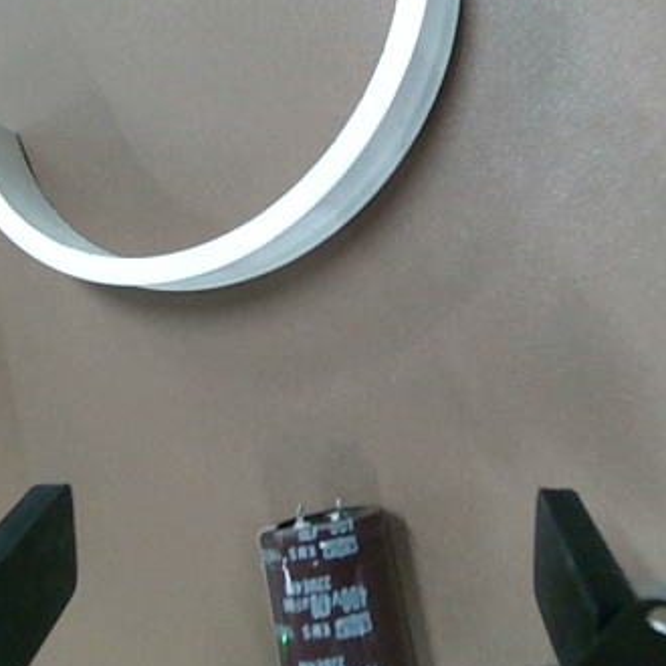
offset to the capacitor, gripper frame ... right by 0.3 inches / down by 1.0 inches / back by 0.1 inches
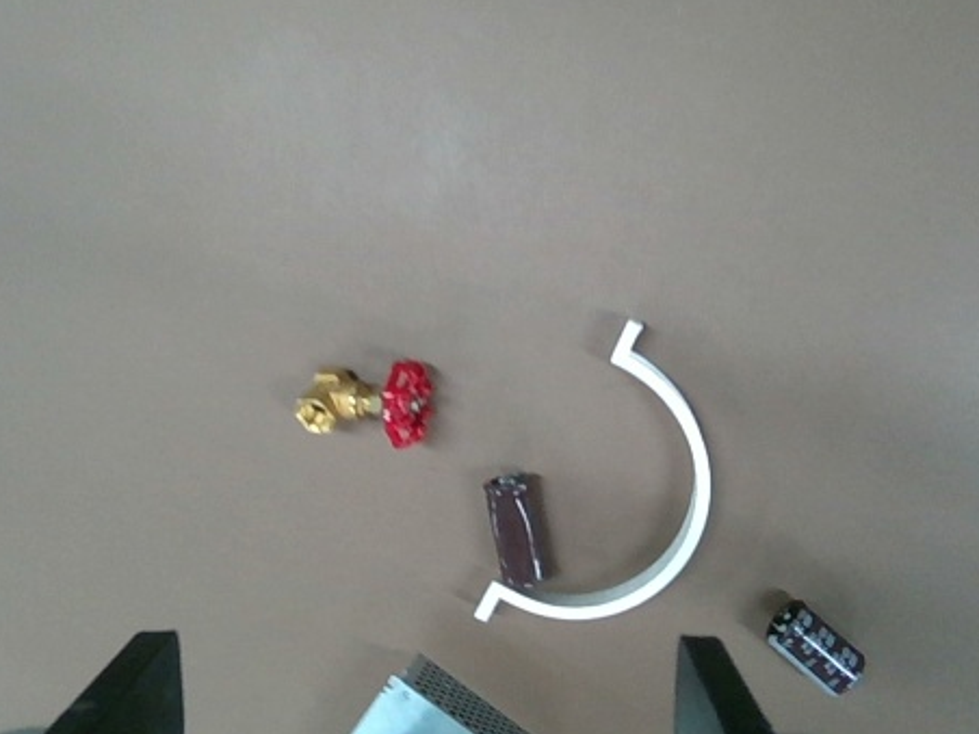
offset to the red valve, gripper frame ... left by 1.2 inches / up by 0.9 inches / forward by 12.4 inches
